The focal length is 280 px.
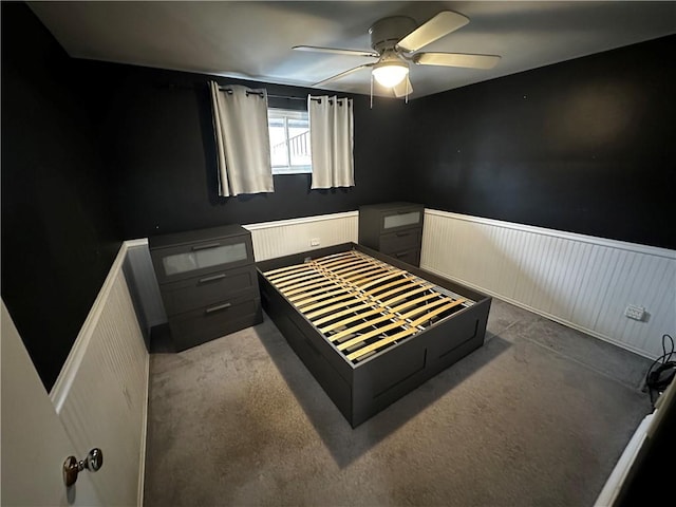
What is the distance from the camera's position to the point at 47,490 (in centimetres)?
51

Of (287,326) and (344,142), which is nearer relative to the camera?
(287,326)

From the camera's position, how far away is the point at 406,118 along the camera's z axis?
142 inches

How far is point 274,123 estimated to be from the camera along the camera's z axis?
2.98 m

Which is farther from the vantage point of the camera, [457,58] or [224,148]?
[224,148]

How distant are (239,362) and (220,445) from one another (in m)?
0.67

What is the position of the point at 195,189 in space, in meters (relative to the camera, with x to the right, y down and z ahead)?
(-1.34, -0.60, 2.61)

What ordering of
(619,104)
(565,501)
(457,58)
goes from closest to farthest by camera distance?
(565,501), (457,58), (619,104)

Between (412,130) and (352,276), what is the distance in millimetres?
2177

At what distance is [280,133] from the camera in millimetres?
3031

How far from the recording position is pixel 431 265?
372 cm

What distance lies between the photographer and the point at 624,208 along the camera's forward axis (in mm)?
2125

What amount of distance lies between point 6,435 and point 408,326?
1.93m

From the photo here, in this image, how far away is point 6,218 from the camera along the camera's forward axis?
0.77 m

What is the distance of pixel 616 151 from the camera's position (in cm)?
210

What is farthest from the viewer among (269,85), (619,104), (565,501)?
(269,85)

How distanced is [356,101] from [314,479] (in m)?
3.53

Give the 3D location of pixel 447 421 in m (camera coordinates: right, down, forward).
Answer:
(0.67, 1.03, 1.68)

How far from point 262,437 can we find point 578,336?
2.67 m

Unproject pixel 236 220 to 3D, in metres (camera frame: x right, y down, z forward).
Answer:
(-1.06, -0.35, 2.87)

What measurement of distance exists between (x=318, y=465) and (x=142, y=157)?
262 centimetres

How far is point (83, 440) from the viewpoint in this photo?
36.0 inches

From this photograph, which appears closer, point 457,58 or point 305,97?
point 457,58
